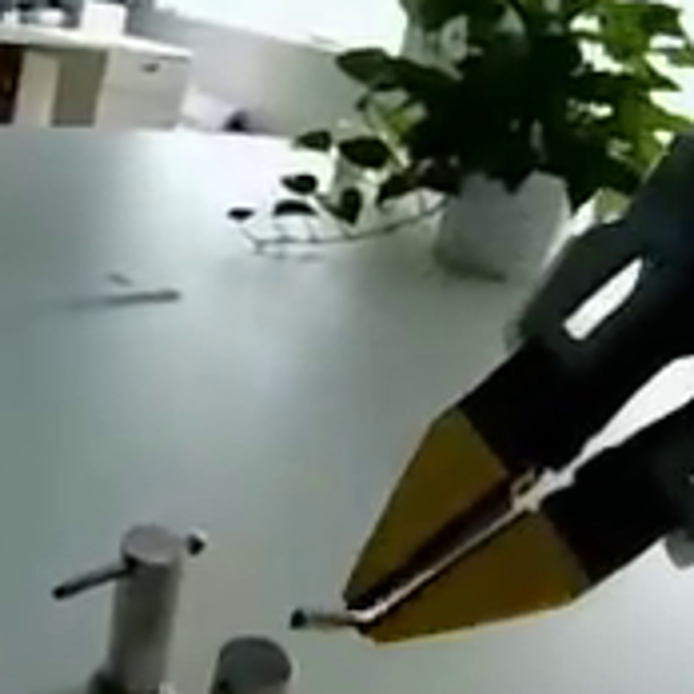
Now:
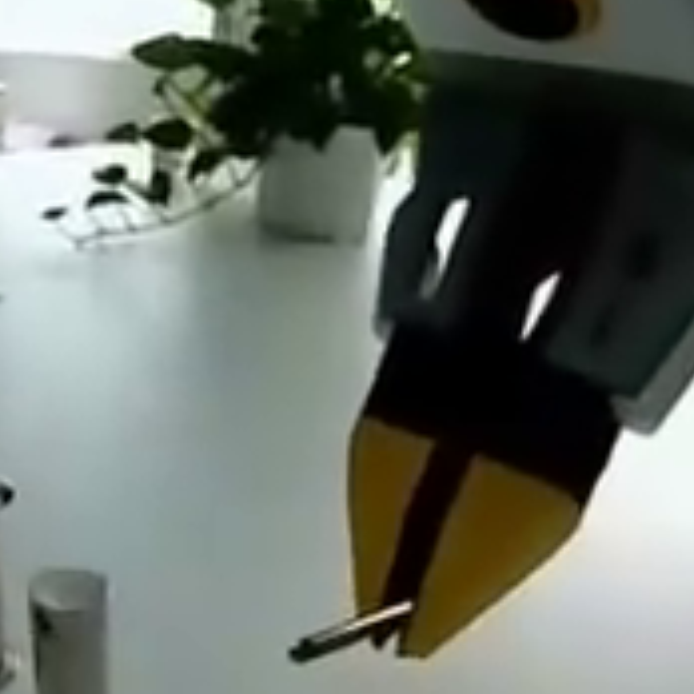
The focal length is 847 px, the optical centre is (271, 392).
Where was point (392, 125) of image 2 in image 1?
[586, 179]
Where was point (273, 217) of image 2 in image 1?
[451, 249]
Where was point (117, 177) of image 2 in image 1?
[307, 187]
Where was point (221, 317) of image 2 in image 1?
[393, 351]
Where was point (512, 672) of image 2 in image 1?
out of view
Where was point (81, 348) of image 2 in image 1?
[255, 365]
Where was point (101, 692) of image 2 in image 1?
out of view
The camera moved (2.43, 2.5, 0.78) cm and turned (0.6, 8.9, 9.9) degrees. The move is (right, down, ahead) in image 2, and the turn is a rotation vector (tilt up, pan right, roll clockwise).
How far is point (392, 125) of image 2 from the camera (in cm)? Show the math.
Same point in image 1: (586, 179)
Lens distortion: too large to triangulate
Depth by eye ≈ 80.4 cm
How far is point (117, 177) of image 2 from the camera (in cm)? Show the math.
Same point in image 1: (307, 187)
Lens distortion: too large to triangulate
Depth by eye ≈ 79.0 cm
